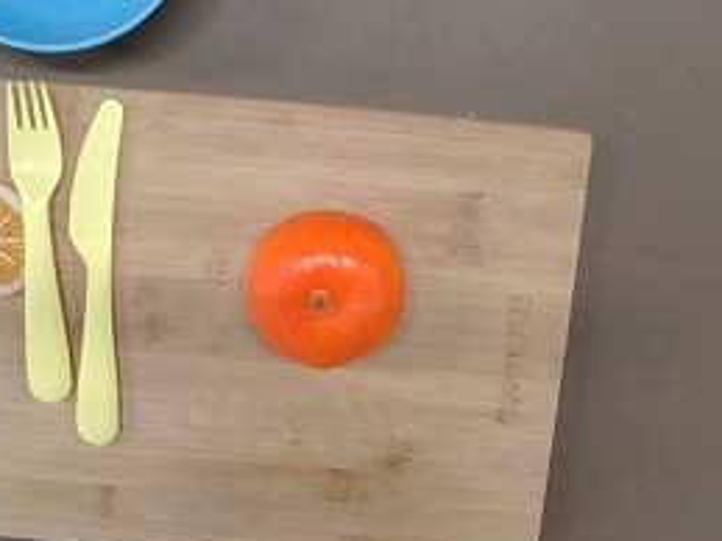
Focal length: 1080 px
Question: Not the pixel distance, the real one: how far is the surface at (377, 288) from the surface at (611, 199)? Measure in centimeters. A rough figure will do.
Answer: 14 cm

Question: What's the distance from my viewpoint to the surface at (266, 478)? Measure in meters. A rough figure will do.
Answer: 0.56 m

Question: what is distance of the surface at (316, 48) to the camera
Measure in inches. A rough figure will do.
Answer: 21 in

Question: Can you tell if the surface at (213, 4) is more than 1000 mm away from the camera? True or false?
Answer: false

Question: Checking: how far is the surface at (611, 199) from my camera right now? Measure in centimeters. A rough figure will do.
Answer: 55 cm

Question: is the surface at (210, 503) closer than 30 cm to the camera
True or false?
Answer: false

